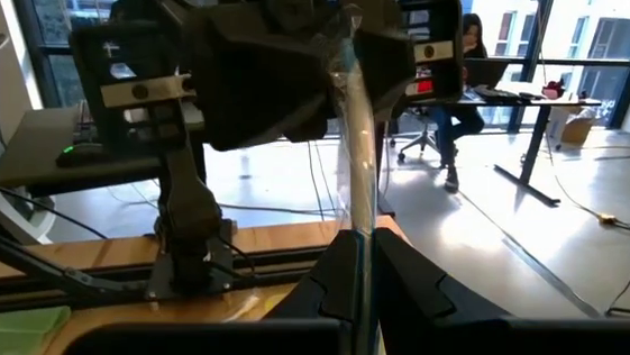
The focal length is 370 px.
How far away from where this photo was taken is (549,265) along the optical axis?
2.02 meters

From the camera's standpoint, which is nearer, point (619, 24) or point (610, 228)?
point (610, 228)

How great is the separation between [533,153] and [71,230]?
10.394 feet

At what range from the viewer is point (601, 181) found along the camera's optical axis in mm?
3069

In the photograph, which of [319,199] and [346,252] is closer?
[346,252]

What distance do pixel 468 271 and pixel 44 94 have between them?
11.897 feet

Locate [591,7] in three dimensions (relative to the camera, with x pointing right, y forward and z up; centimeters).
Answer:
(299.7, 375.9, 184.6)

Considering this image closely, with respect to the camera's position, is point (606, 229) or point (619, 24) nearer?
point (606, 229)

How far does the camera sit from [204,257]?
1.888ft

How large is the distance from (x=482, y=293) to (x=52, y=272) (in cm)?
184.7

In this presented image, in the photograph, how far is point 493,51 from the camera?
3.81 m

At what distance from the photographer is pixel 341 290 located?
6.7 cm

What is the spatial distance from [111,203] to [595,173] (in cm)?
405.9

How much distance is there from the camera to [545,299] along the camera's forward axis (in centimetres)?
177.6

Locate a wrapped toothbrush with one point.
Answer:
(358, 146)

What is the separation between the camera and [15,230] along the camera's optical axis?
1169 millimetres

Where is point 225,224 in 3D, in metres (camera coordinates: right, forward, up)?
(-0.175, 0.720, -0.092)

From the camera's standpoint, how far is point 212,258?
605mm
